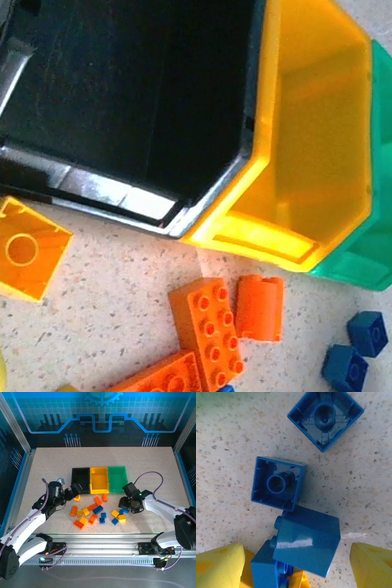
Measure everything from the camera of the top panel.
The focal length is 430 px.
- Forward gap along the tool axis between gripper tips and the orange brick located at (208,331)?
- 12.9 cm
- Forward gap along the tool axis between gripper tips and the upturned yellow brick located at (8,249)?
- 7.5 cm
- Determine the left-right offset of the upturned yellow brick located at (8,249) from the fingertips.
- left: 8.3 cm
